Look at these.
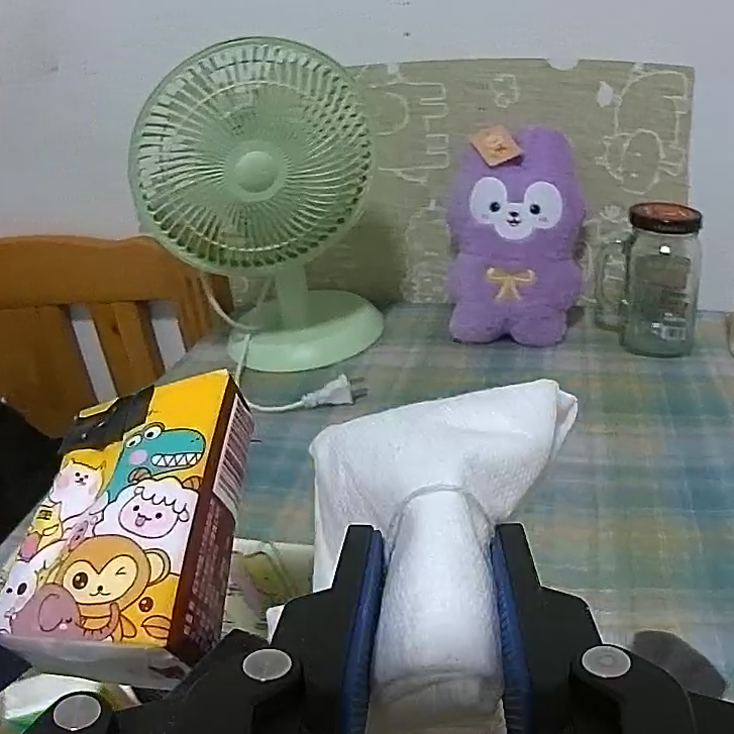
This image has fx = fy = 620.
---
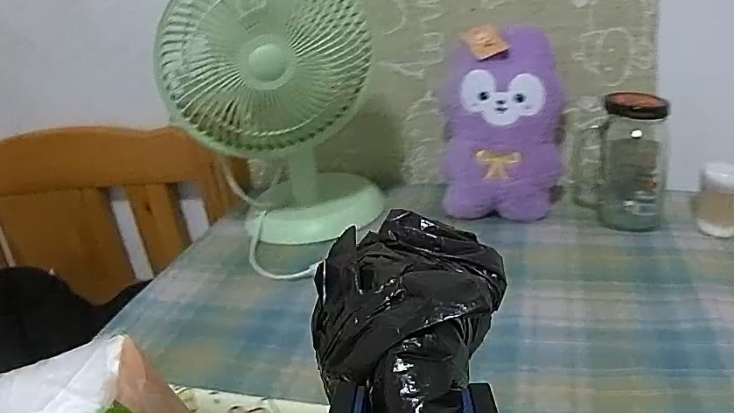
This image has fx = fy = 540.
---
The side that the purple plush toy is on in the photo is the right.
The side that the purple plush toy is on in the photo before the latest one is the right.
